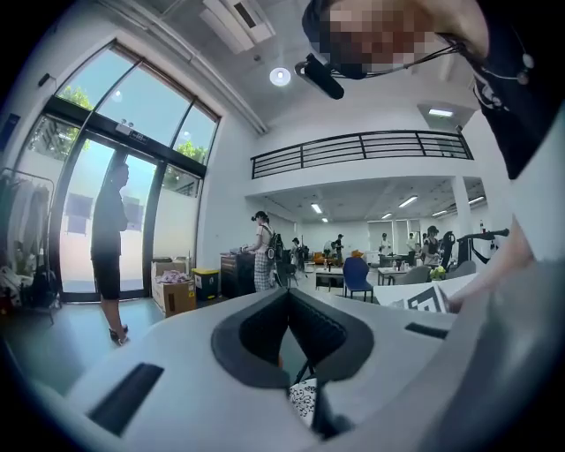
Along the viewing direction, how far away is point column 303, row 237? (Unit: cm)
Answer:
627.6 cm
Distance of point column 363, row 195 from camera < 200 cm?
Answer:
no
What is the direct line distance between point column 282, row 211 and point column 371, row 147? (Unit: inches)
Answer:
149.1 in
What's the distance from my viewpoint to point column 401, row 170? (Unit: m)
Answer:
2.025 m
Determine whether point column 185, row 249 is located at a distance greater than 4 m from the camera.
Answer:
no
